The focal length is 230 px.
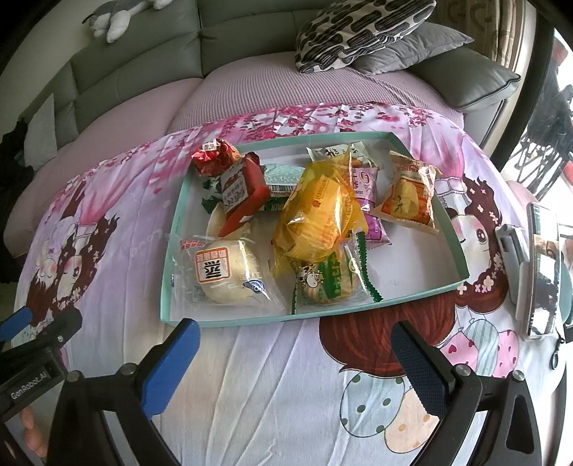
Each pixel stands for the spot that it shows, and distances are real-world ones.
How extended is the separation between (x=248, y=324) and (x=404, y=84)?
0.632m

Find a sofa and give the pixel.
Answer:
(140, 68)

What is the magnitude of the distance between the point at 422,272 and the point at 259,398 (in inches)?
7.49

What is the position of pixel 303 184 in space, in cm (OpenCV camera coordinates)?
(1.3, -3.7, 17.2)

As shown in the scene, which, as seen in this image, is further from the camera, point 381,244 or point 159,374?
point 381,244

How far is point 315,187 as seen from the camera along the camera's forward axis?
16.7cm

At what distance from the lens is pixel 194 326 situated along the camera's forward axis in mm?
97

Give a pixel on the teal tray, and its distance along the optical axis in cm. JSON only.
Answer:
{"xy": [230, 322], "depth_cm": 18.5}

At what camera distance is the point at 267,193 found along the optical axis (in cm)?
19.4

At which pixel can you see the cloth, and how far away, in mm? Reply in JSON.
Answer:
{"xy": [274, 393], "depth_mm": 156}

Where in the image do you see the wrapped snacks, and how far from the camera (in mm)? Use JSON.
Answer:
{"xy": [315, 214], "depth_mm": 159}

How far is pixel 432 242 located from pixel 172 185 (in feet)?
1.143

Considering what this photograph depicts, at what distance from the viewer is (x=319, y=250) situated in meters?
0.159

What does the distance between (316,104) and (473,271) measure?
1.262ft

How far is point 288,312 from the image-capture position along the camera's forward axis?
19.2cm

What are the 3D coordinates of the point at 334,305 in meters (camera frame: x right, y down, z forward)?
(0.040, 0.061, 0.184)

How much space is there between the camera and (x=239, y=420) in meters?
0.143

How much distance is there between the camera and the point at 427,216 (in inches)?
7.03

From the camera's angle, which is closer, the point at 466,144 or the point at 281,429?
the point at 281,429

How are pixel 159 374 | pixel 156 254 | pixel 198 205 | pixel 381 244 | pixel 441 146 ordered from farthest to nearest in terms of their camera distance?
pixel 441 146
pixel 198 205
pixel 156 254
pixel 381 244
pixel 159 374

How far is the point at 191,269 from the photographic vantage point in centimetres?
18.5
